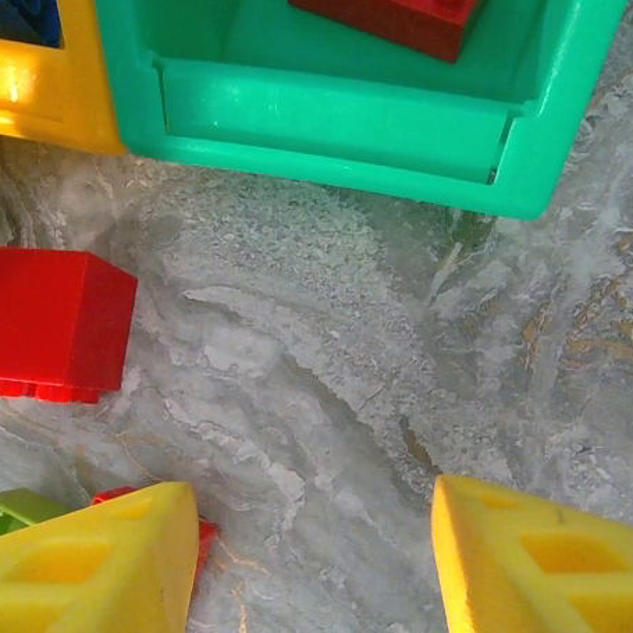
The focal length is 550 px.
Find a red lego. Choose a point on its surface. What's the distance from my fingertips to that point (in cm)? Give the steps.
Where the fingertips would meet: pixel (315, 505), depth ≈ 9.3 cm
Red lego: pixel (52, 327), depth ≈ 15.1 cm
Ahead = object depth − fingertip depth = 15.1 − 9.3 = 5.8 cm
Right of the fingertips ≈ -7.3 cm
Down from the fingertips ≈ -2.8 cm
Distance = √(ahead² + right² + down²) = √(5.8² + (-7.3)² + (-2.8)²) = 9.7 cm
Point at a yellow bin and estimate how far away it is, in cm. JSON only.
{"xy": [43, 93], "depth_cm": 15.6}
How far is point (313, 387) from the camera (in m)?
0.17
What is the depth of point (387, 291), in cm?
17.1
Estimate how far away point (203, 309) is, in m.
0.18
